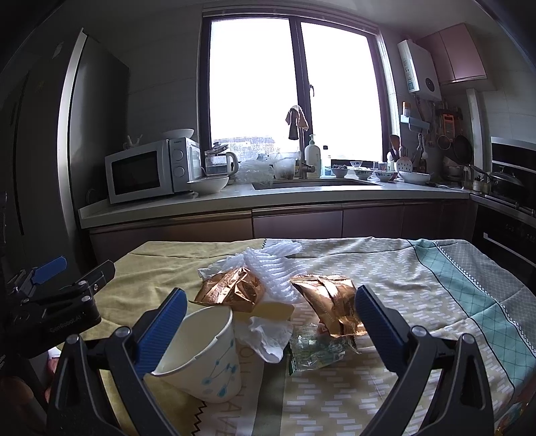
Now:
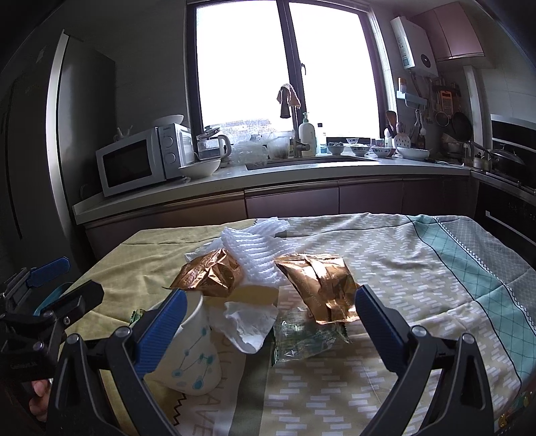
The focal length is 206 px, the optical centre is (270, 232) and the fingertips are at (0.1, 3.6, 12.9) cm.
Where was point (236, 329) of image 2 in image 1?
[261, 341]
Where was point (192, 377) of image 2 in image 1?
[218, 385]
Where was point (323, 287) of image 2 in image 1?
[336, 305]
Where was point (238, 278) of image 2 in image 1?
[260, 295]
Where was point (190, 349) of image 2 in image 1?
[220, 359]
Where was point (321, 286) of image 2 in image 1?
[334, 304]
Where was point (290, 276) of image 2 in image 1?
[305, 294]
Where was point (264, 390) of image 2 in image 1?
[282, 397]
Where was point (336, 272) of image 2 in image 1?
[346, 292]
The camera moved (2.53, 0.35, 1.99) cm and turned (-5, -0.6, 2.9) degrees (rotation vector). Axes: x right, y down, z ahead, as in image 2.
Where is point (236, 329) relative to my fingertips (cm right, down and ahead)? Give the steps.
Match in image 1: (261, 341)
Lens distortion: large, but it has little effect on this depth
Without the rotation = (261, 341) rotated by (5, 0.6, -2.9) degrees = (268, 319)
Disparity in x = 268 - 236 = 32 px
Pixels from centre = 268 - 270 = -2 px
Depth = (focal length × move right - pixels from centre × move ahead) / disparity = (206 × 2.53 - (-2) × 1.99) / 32 = (521.18 - (-3.98)) / 32 = 525.16 / 32 = 16.4 cm
Right of the camera ≈ -2.9 cm
Down from the camera ≈ 8.4 cm
Offset = (right, down, depth) - fingertips = (-2.9, 8.4, 16.4) - (0.1, 3.6, 12.9) = (-3.0, 4.8, 3.5) cm
If I closed now, would that point be between the fingertips? no
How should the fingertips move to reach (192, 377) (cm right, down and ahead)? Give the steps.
Match in image 1: (218, 385)
Lens distortion: too large to triangulate
Depth by eye ≈ 12.2 cm
Right of the camera ≈ -6.0 cm
Down from the camera ≈ 11.2 cm
Offset = (right, down, depth) - fingertips = (-6.0, 11.2, 12.2) - (0.1, 3.6, 12.9) = (-6.1, 7.6, -0.7) cm
If I closed now, would that point be between the fingertips? no
